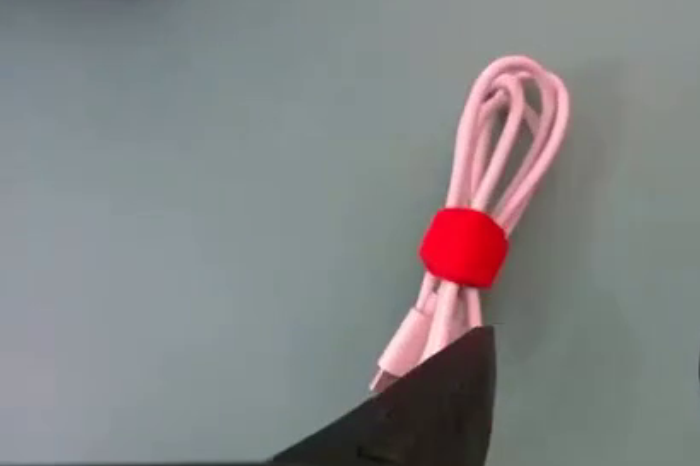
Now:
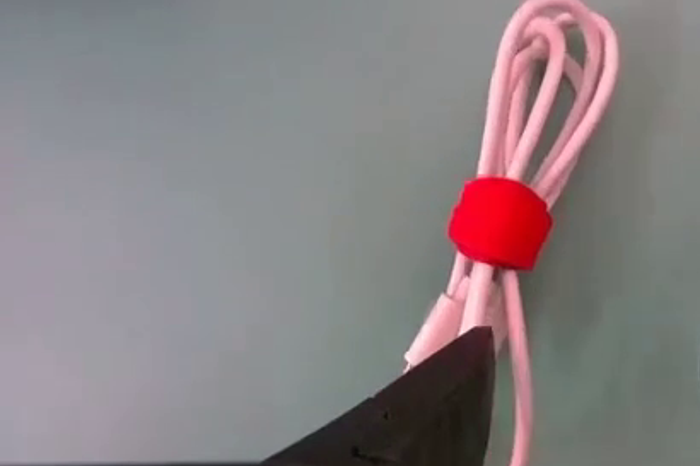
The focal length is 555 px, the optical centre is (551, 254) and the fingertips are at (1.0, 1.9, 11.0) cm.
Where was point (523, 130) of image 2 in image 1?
[487, 168]
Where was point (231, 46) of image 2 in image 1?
[221, 84]
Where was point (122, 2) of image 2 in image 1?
[120, 40]
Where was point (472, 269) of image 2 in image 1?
[440, 287]
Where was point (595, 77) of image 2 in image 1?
[549, 124]
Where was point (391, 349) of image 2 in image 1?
[360, 357]
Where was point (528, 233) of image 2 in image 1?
[489, 256]
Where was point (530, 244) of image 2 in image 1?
[490, 266]
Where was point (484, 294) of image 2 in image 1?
[450, 308]
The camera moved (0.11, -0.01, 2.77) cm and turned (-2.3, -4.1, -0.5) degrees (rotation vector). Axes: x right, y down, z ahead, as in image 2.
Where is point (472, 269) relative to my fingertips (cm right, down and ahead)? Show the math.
Match in image 1: (440, 287)
Lens distortion: small
With the camera's turn undone = (440, 287) rotated by (2.3, 4.1, 0.5) degrees = (481, 264)
Disparity in x = 481 − 472 = 9 px, too small to triangulate
Estimated depth ≈ 13.9 cm
Right of the camera = (x − centre x) × depth ÷ focal length = (472 − 551) × 13.9 ÷ 555 = -2.0 cm
Down from the camera = (y − centre y) × depth ÷ focal length = (269 − 254) × 13.9 ÷ 555 = 0.4 cm
From the fingertips = (right, down, depth) − fingertips = (-2.0, 0.4, 13.9) − (1.0, 1.9, 11.0) = (-3.0, -1.5, 2.9) cm
Would closing now pinch that exact spot? no
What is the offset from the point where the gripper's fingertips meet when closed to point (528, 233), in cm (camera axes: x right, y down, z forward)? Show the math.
Match in image 1: (489, 256)
Lens distortion: small
With the camera's turn undone = (489, 256) rotated by (2.3, 4.1, 0.5) degrees = (529, 233)
Disparity in x = 529 − 528 = 1 px, too small to triangulate
Estimated depth ≈ 13.6 cm
Right of the camera = (x − centre x) × depth ÷ focal length = (528 − 551) × 13.6 ÷ 555 = -0.6 cm
Down from the camera = (y − centre y) × depth ÷ focal length = (233 − 254) × 13.6 ÷ 555 = -0.5 cm
From the fingertips = (right, down, depth) − fingertips = (-0.6, -0.5, 13.6) − (1.0, 1.9, 11.0) = (-1.6, -2.4, 2.6) cm
Would closing now pinch that exact spot? no
